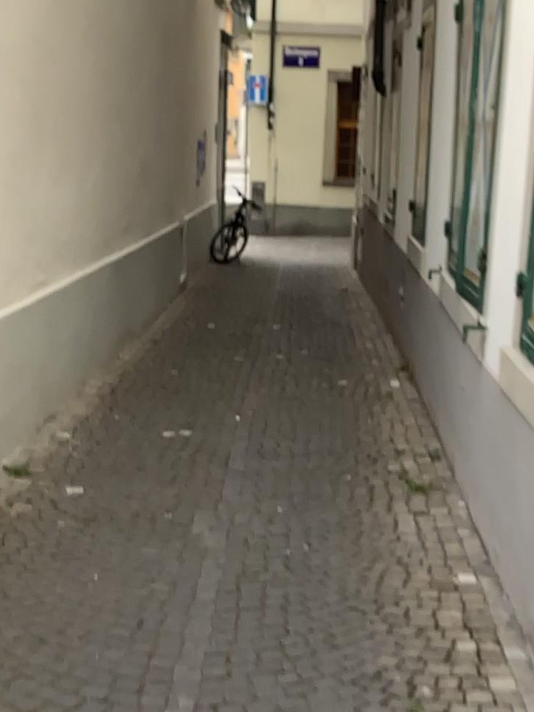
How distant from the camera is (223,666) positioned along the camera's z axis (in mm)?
3463

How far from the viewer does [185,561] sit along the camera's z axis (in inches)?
172

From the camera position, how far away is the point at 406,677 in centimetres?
337

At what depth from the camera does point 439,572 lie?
168 inches

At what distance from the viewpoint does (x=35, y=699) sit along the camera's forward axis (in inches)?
124

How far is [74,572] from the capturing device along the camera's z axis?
4162 mm
